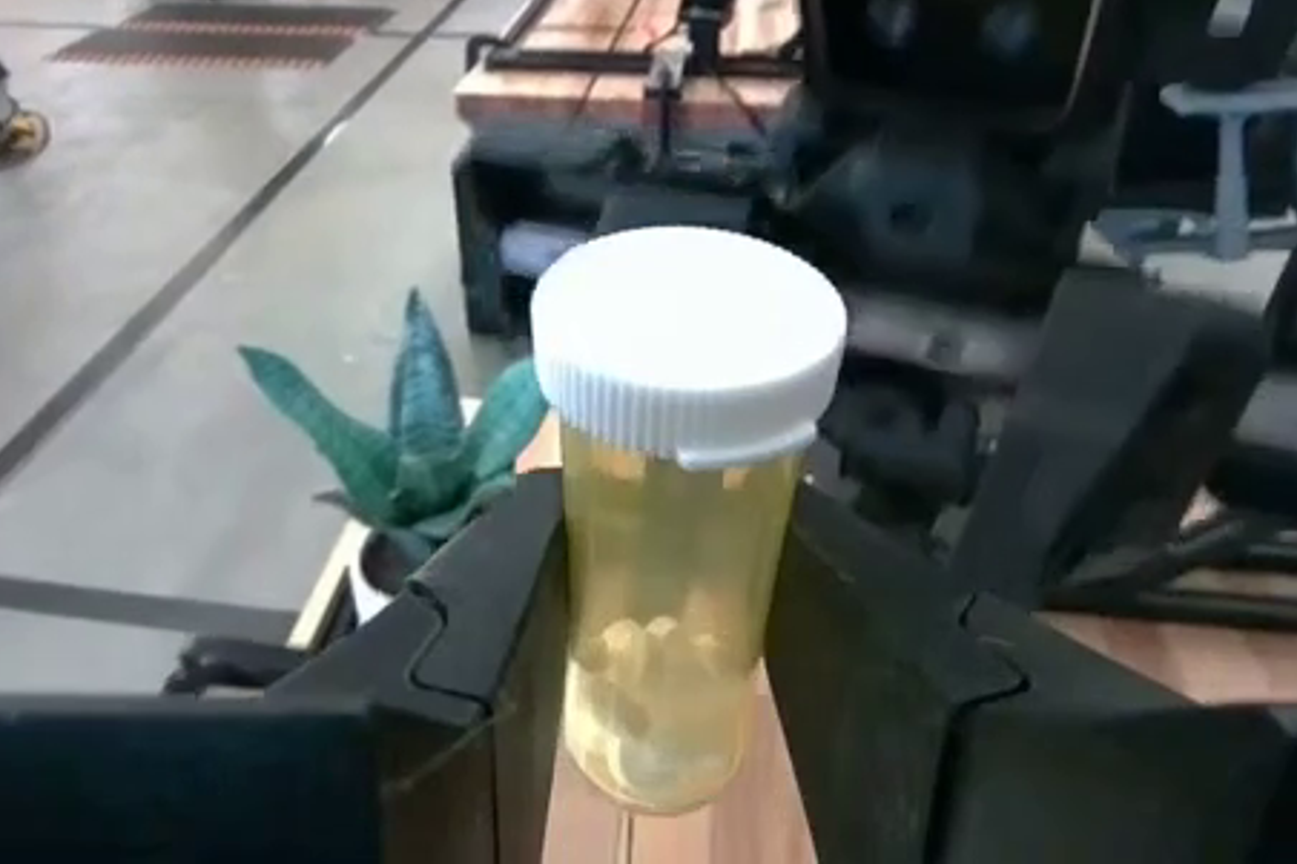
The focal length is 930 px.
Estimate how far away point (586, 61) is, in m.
1.704
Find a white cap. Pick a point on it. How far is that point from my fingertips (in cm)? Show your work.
Where the fingertips would meet: pixel (677, 517), depth ~ 11.0 cm
White cap: pixel (690, 345), depth ~ 8.1 cm
Ahead = object depth - fingertip depth = 8.1 - 11.0 = -2.9 cm
Right of the fingertips ~ -0.2 cm
Down from the fingertips ~ -2.0 cm
Total distance = sqrt(ahead**2 + right**2 + down**2) = sqrt((-2.9)**2 + (-0.2)**2 + (-2.0)**2) = 3.5 cm
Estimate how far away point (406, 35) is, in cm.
475.8
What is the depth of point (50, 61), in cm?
450.6
